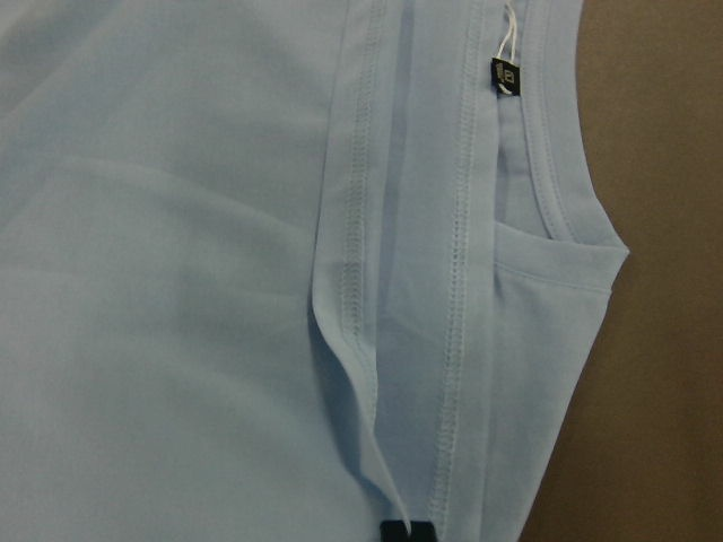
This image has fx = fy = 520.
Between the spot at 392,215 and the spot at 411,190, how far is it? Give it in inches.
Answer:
0.6
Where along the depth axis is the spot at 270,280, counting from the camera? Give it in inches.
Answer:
8.7
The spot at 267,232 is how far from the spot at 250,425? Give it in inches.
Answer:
3.2
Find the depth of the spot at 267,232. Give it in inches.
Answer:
9.0
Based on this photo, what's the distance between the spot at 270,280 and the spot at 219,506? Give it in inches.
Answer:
3.5
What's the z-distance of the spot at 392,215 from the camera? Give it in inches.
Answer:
8.9
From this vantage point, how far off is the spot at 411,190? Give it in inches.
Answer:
9.0
